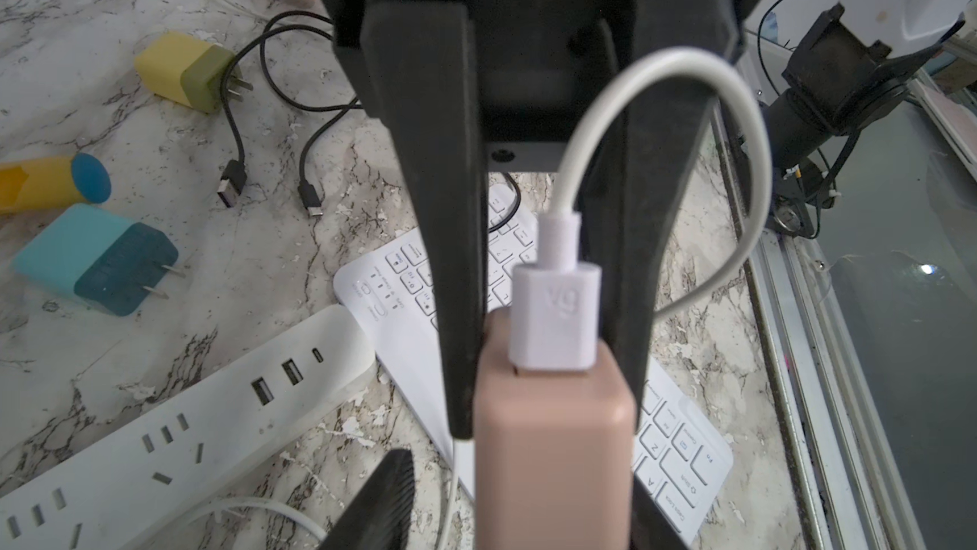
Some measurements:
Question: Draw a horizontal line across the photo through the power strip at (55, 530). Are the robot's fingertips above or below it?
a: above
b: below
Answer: a

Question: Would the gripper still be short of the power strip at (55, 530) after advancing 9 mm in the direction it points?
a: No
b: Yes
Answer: b

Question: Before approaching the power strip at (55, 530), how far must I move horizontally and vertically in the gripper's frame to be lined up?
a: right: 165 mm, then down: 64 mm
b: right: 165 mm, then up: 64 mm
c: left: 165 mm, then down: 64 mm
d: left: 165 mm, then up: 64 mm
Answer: c

